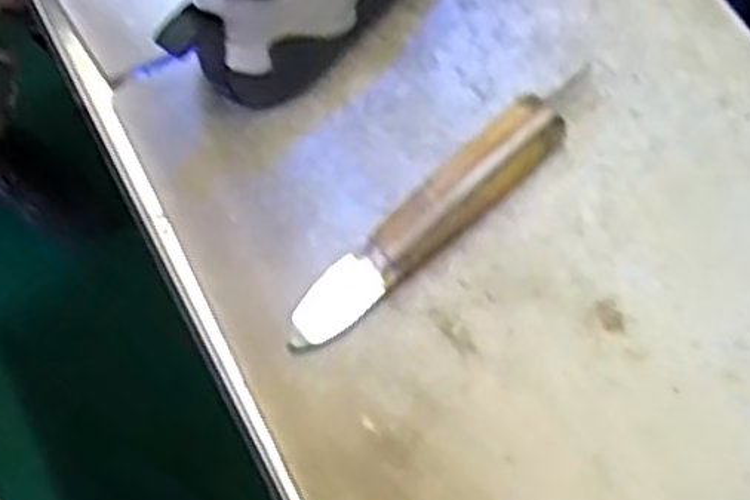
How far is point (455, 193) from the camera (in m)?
0.461
